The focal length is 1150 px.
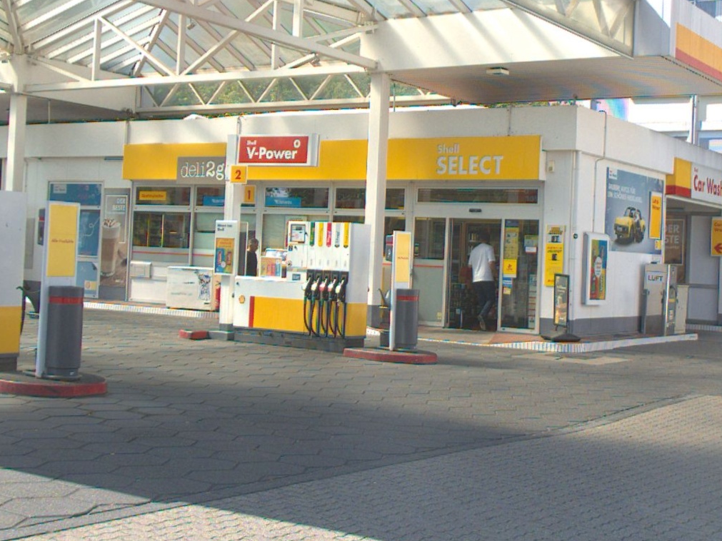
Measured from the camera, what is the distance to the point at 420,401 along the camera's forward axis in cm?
1284

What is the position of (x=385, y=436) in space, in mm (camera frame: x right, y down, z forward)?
(218, 1359, 9963)

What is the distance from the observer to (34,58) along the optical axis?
95.2 feet

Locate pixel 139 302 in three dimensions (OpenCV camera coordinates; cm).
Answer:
(-512, 72, 2697)

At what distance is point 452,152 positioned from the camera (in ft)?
74.5

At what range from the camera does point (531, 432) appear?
10.9 m

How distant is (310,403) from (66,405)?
2471 mm

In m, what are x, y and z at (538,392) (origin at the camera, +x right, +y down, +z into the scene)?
(2.17, 1.42, 14.04)

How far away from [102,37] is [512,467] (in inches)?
860

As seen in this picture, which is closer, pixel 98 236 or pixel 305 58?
pixel 305 58

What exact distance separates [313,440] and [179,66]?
17.9 meters

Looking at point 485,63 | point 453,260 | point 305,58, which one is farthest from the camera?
point 453,260

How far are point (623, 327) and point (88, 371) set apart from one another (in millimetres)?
14239

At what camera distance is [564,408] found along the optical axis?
503 inches

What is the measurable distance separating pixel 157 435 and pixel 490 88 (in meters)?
16.5

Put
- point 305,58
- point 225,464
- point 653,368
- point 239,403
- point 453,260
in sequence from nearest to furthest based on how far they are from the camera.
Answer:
point 225,464
point 239,403
point 653,368
point 305,58
point 453,260

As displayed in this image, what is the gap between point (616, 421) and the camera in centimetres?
1181

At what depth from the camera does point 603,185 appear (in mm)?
22907

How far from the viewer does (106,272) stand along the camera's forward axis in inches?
1127

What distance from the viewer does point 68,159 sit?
2947cm

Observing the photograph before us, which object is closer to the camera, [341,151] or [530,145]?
[530,145]

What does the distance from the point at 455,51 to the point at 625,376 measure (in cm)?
809

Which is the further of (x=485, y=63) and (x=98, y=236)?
(x=98, y=236)
